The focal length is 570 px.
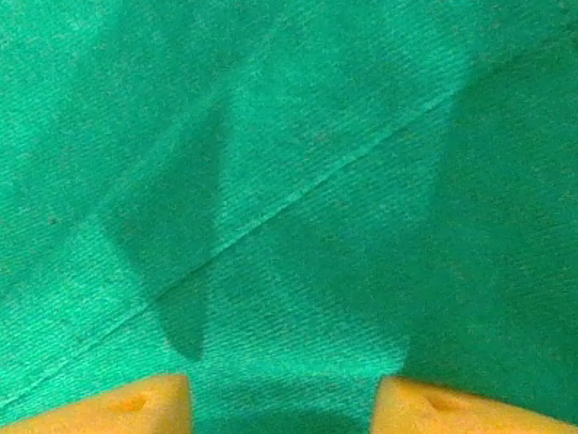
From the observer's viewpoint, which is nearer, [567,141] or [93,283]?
[567,141]

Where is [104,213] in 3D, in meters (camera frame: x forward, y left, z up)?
(0.102, 0.033, 0.001)

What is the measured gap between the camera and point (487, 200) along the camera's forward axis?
0.084 meters

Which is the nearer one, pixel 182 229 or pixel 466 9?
pixel 466 9

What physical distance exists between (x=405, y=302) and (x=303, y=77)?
3.9 centimetres

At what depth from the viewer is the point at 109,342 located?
0.107 metres

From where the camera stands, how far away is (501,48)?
0.077 metres

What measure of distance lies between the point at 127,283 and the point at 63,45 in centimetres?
4.3

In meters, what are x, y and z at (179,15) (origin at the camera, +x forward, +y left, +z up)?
(0.089, 0.017, 0.032)

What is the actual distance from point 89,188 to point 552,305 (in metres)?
0.079

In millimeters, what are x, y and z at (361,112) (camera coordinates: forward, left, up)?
(86, -11, 16)

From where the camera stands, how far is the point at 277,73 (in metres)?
0.088

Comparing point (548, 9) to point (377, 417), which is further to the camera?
point (377, 417)

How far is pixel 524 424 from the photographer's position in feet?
0.239

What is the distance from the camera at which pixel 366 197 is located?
0.089 m

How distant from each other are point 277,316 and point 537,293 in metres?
0.041

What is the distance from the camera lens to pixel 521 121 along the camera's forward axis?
0.259 feet

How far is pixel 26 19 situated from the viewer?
3.82 inches

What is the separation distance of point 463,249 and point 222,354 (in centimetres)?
4.5

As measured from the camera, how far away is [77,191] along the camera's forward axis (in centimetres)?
10.3
